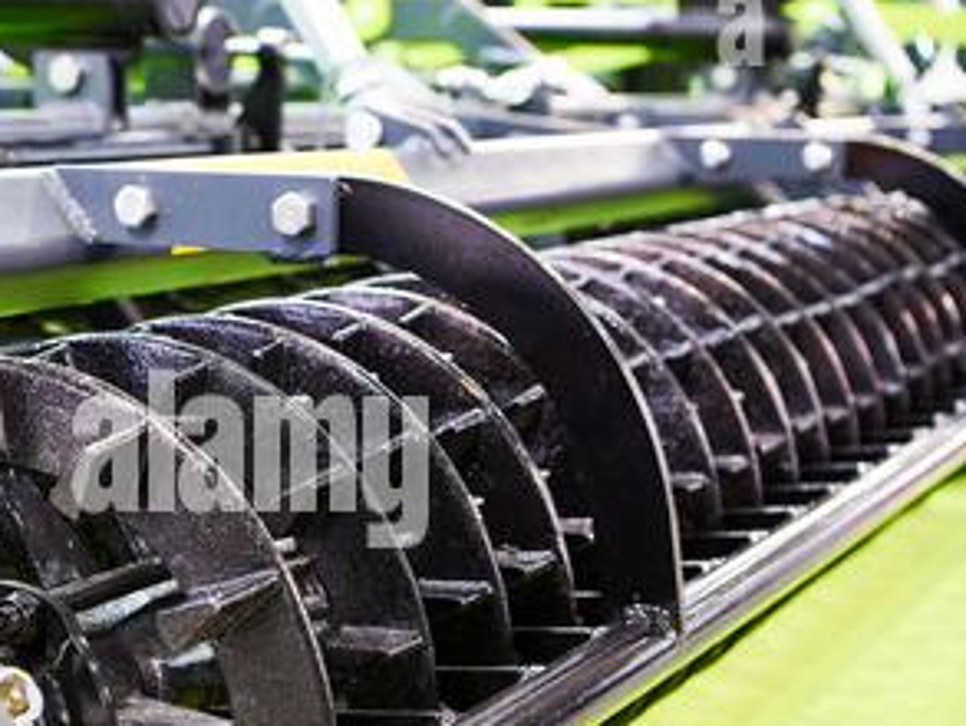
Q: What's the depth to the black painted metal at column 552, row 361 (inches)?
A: 104.2 in
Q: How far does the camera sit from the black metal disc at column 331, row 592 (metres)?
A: 2.501 m
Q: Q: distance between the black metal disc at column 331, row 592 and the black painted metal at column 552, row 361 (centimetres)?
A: 31.6 cm
